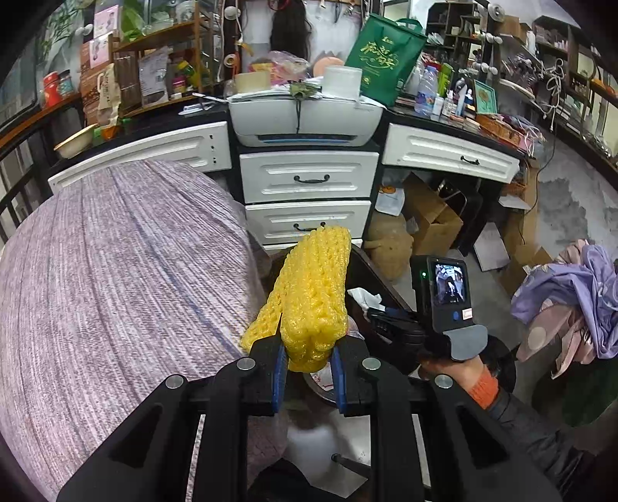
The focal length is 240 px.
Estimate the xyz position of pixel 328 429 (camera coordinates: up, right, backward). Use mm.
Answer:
(-568, 62, -640)

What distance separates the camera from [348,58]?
553 millimetres

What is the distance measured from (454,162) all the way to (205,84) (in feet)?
3.194

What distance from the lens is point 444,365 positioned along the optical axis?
201mm

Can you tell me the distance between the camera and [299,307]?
0.332 feet

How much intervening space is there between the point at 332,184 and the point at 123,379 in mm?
728

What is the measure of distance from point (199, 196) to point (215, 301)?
0.548ft

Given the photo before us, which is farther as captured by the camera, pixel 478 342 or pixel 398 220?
pixel 398 220

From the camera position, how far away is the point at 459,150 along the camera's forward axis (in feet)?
2.223

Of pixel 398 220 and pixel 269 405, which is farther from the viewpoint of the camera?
pixel 398 220

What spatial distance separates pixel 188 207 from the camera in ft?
0.850

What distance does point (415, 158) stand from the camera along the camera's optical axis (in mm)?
699

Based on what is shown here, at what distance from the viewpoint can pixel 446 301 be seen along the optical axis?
0.216 metres

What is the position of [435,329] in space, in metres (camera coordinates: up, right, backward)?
(-0.067, 0.121, -0.199)

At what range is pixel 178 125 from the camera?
0.501 metres

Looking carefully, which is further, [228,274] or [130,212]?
[130,212]

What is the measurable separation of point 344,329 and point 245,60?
38.53 inches

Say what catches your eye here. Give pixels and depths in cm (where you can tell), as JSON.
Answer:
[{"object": "printer", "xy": [305, 119], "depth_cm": 52.5}, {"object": "tissue", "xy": [363, 297], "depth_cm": 34.4}, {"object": "bin", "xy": [370, 270], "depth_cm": 42.7}, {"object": "purple-grey cloth", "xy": [116, 278], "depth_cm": 18.0}, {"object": "yellow foam net sleeve", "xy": [313, 293]}]
